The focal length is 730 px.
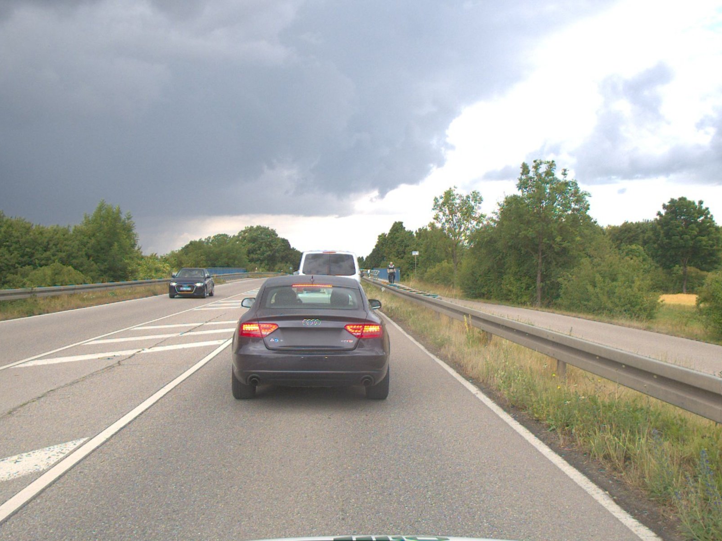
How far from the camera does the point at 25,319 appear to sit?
2063 centimetres

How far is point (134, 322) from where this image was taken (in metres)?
19.7

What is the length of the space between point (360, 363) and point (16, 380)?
5034mm

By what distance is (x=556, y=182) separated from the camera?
30.7 meters

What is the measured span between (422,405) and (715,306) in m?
12.2

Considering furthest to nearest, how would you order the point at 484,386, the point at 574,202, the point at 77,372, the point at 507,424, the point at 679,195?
the point at 679,195, the point at 574,202, the point at 77,372, the point at 484,386, the point at 507,424

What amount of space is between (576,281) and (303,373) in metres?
22.6

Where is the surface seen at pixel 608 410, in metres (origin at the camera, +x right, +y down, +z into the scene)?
(2.31, 1.25, 6.82)

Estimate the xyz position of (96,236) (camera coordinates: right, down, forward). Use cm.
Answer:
(-1613, -200, 4427)

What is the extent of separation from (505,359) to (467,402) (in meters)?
1.33

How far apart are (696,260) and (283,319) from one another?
72.7 meters

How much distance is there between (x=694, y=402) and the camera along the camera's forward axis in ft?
18.1

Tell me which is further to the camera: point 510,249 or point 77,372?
point 510,249

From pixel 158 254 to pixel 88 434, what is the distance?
5358 centimetres

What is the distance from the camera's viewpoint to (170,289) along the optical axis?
41830 millimetres

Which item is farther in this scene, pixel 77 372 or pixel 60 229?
pixel 60 229

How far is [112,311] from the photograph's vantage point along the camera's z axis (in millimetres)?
24554

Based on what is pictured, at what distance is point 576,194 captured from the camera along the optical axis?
30.9 meters

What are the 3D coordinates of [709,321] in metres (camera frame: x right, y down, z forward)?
(9.59, 1.34, 20.19)

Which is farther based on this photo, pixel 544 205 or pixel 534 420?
pixel 544 205

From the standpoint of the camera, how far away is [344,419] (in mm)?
7401

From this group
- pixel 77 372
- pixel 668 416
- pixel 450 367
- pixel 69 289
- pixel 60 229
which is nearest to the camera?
pixel 668 416

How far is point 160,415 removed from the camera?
7.44 metres
